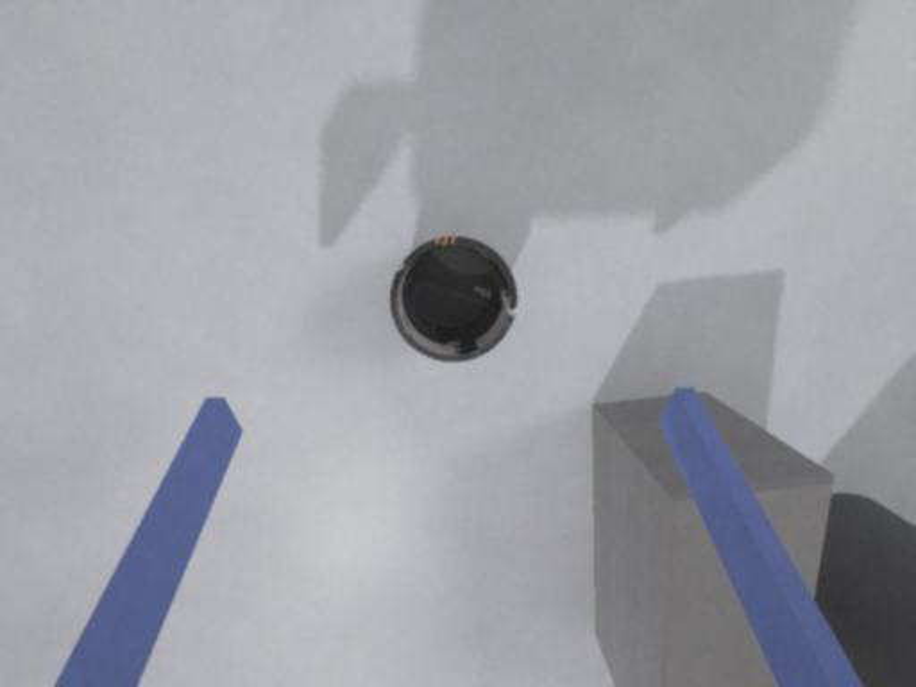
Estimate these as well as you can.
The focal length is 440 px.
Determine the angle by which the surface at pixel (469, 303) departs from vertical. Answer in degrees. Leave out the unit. 90
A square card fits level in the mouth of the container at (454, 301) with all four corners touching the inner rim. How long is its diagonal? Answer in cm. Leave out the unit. 3
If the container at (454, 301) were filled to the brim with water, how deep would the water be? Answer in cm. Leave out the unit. 3
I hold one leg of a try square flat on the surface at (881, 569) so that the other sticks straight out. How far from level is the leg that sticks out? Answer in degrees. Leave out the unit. 1
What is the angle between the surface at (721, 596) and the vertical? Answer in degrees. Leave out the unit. 90
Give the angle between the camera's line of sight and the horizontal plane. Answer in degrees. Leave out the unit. 74
